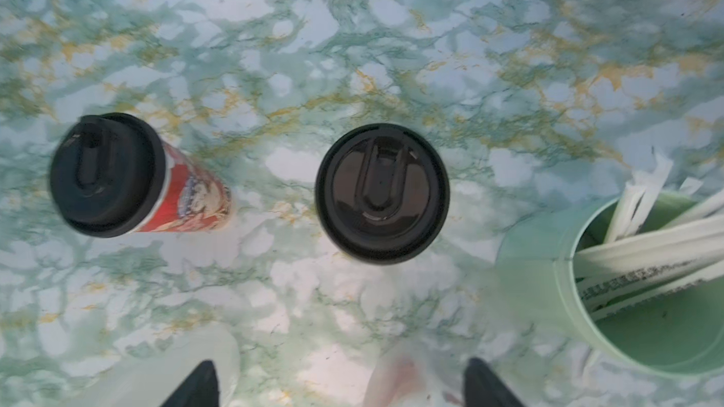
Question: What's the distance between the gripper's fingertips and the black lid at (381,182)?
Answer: 0.132 meters

